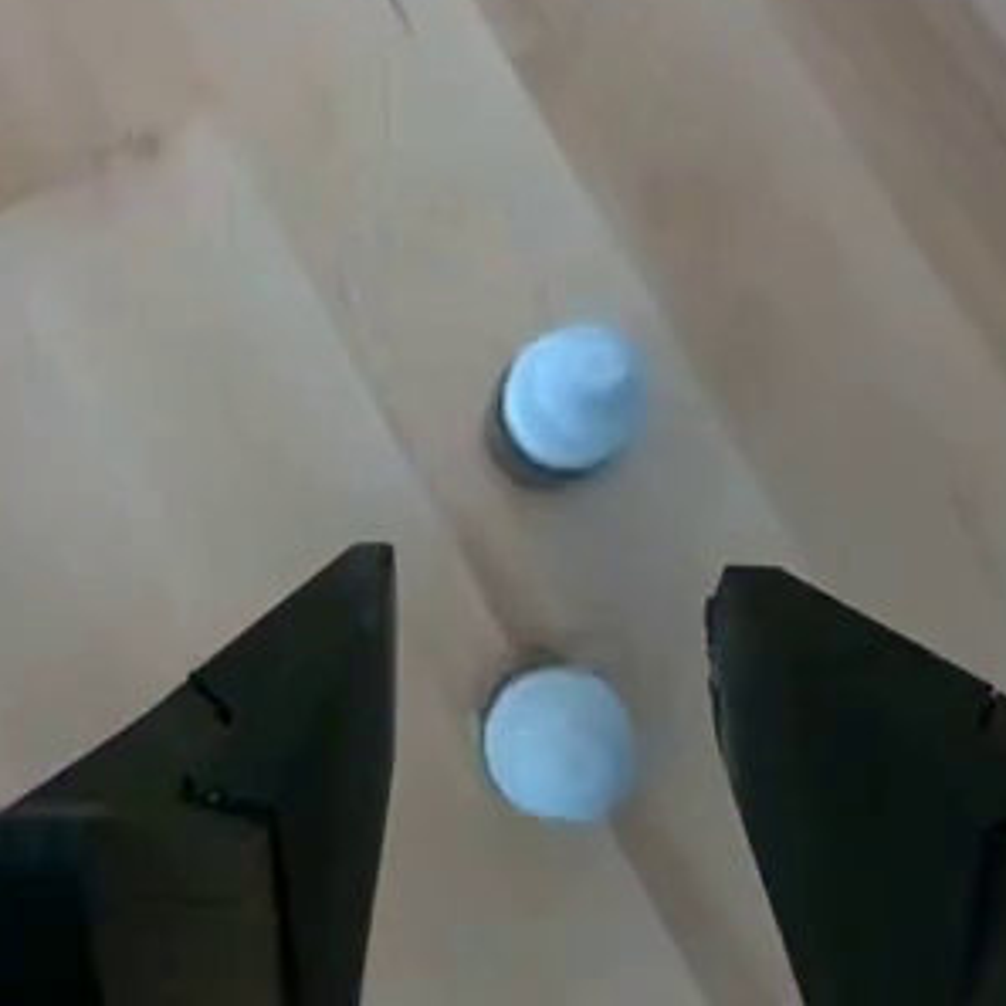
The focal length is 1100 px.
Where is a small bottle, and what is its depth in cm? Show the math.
Location: (567, 418)
Edges: (496, 404), (645, 404)
Apparent size = 645 − 496 = 149 px
Physical size ≈ 1.9 cm
Distance = focal length × physical size ÷ apparent size = 1100 × 1.9 ÷ 149 = 14.0 cm
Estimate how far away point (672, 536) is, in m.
0.168
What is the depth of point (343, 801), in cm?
7.6
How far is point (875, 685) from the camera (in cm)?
7.7
